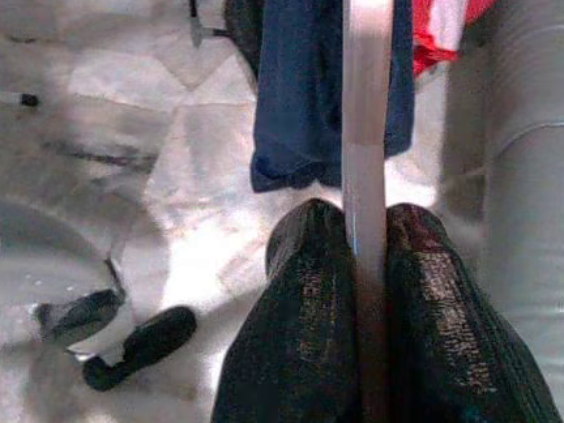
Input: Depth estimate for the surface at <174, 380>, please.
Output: approx. 798 mm
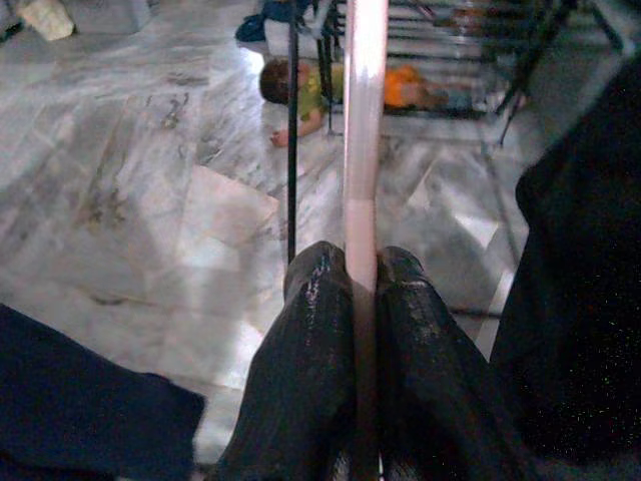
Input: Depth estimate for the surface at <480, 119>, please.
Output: approx. 1144 mm
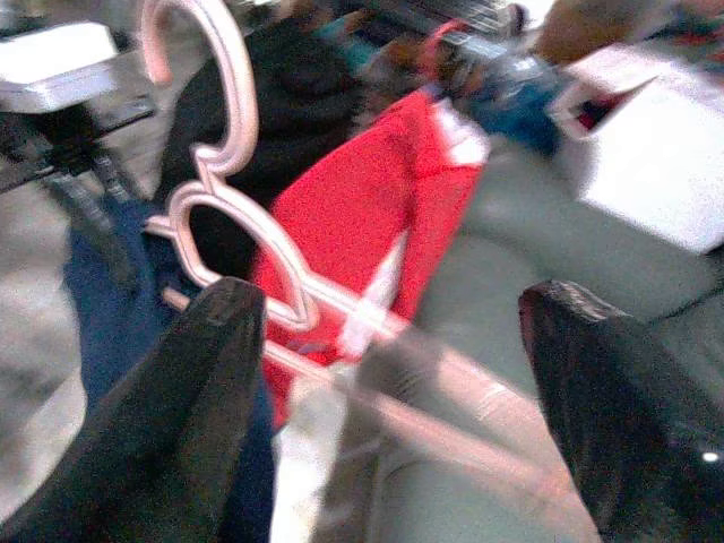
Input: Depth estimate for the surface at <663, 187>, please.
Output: approx. 879 mm
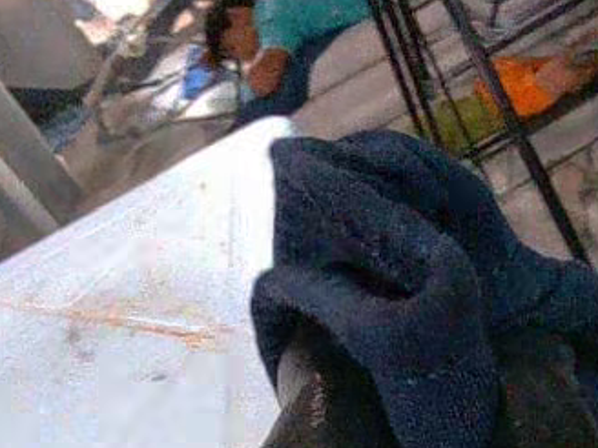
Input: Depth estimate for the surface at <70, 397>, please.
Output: approx. 299 mm
